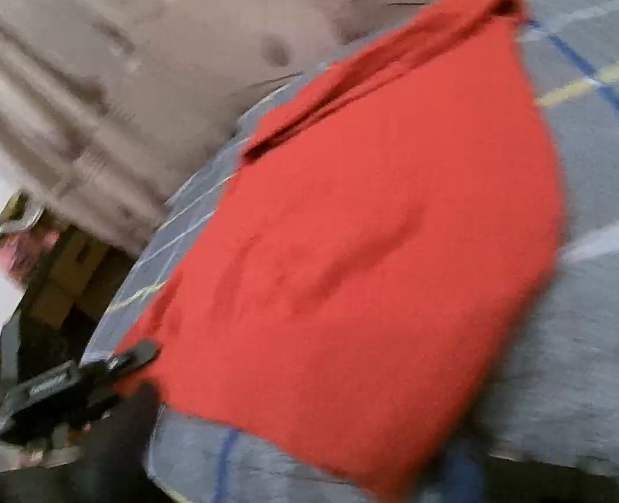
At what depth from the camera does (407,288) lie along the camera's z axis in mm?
151

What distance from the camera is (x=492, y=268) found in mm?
126

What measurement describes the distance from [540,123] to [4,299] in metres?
1.76

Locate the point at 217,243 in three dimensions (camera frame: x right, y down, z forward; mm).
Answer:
(-90, -8, 345)

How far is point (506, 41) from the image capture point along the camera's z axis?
21.4 cm

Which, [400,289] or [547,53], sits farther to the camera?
[547,53]

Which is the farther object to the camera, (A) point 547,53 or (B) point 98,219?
(B) point 98,219

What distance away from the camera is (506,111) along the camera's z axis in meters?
0.18

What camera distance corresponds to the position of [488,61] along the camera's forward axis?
219 millimetres

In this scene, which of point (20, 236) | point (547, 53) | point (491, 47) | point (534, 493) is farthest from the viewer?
point (20, 236)

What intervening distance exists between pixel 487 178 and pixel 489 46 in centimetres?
16.0

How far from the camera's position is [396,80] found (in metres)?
0.31

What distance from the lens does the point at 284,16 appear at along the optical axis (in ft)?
1.76

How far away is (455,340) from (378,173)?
13.7 cm

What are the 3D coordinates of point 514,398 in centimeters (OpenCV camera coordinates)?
(6.5, 4.4, 9.3)

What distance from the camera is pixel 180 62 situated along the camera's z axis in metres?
0.64

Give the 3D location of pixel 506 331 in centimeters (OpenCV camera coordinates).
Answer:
(6.8, 2.6, 10.8)

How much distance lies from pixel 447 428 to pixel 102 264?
133.2cm

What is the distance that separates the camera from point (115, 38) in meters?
0.58

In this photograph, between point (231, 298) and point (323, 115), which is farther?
point (323, 115)

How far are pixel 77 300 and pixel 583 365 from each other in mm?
1361

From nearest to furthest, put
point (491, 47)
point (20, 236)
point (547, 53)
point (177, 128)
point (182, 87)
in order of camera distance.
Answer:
point (547, 53)
point (491, 47)
point (182, 87)
point (177, 128)
point (20, 236)

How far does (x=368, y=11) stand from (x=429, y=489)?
617mm
